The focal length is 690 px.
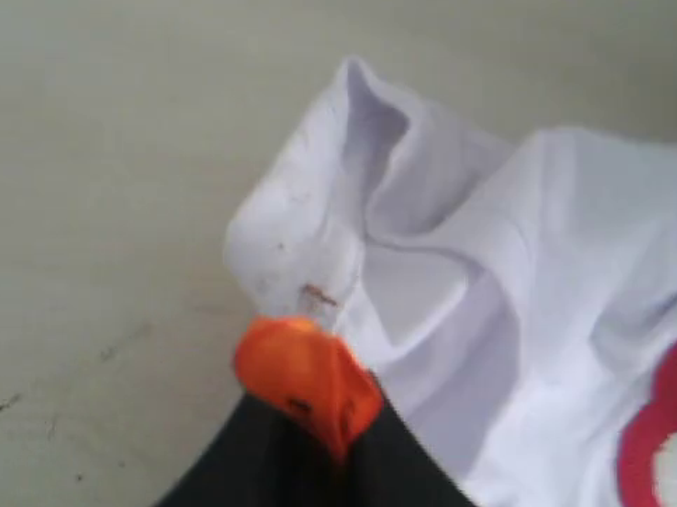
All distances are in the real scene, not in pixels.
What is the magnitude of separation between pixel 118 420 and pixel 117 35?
11.6 centimetres

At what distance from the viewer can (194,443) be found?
0.20 meters

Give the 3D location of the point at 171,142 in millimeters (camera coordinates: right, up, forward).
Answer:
(-51, 34, 210)

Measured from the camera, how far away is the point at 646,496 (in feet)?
0.75

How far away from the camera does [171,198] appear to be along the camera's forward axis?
0.685 feet

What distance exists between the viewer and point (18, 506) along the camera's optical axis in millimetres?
194

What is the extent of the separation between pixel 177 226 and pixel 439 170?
86 millimetres

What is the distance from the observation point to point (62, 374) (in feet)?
0.65

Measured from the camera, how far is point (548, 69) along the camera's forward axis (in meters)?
0.24

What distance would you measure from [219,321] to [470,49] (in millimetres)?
122

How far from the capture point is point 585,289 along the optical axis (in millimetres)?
227

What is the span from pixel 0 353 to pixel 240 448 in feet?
0.45

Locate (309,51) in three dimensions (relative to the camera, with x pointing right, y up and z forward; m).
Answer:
(-0.009, 0.065, 0.220)

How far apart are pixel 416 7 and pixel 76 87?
11.2 cm

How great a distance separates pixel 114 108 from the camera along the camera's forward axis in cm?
20.7

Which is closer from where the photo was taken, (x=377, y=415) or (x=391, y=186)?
(x=377, y=415)

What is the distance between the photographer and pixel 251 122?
0.21m

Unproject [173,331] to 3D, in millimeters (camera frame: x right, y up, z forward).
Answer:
(-50, -23, 206)

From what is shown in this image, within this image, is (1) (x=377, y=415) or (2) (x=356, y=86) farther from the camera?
(2) (x=356, y=86)

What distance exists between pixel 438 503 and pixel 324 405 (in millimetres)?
26
